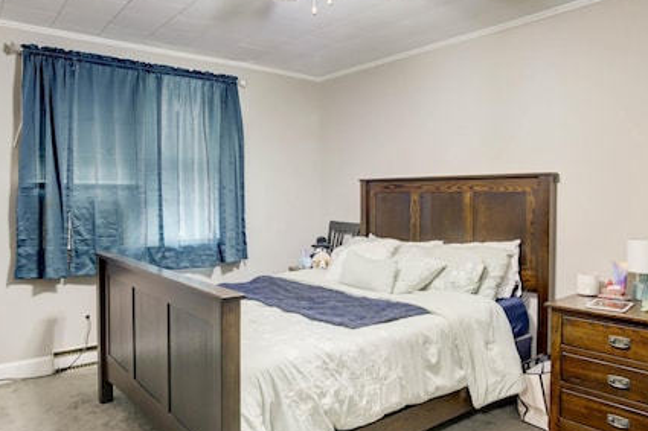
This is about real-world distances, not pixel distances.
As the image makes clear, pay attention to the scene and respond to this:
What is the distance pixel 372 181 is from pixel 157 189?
191 centimetres

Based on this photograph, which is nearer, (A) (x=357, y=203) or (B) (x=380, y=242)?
(B) (x=380, y=242)

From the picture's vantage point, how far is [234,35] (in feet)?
12.3

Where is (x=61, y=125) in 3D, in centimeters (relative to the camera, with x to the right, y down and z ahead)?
(-197, -68, 356)

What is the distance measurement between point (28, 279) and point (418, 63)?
11.7 feet

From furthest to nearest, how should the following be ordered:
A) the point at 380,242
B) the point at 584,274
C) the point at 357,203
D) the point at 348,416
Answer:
the point at 357,203 > the point at 380,242 > the point at 584,274 > the point at 348,416

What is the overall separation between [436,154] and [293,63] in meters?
1.65

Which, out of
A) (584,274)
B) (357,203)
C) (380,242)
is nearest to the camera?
(584,274)

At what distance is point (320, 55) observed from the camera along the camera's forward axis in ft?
14.3

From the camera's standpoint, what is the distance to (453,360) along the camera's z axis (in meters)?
2.65

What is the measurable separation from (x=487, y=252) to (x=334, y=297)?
3.66ft

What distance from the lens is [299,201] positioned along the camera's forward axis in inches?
201

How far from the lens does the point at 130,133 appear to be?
3919 millimetres

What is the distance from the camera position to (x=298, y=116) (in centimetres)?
508

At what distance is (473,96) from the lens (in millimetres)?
3779

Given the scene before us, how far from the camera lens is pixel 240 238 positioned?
456cm

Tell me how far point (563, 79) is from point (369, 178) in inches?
73.4

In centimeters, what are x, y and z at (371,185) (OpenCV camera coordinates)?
(44, -29, 454)

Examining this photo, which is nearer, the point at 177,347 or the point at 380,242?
the point at 177,347

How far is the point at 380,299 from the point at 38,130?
2.75 metres

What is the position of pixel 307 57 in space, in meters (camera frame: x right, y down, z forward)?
(-0.16, -1.46, 4.40)

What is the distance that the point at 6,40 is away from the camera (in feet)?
11.2
